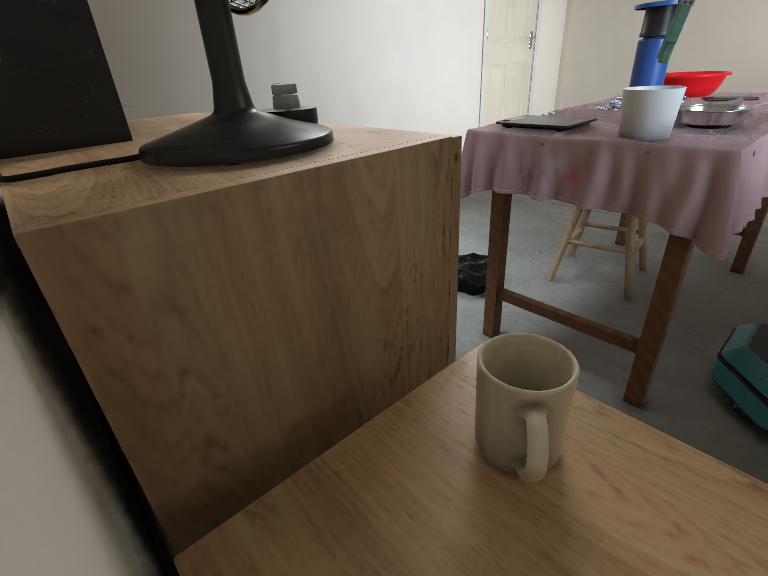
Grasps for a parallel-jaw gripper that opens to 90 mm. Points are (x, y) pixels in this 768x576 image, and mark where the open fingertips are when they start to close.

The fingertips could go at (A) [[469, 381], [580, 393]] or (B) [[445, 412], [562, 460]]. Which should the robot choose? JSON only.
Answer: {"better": "A", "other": "off_balance"}

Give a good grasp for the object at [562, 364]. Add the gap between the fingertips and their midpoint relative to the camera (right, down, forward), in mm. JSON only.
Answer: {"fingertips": [[468, 387], [582, 406]], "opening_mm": 90, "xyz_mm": [116, 91, 347]}

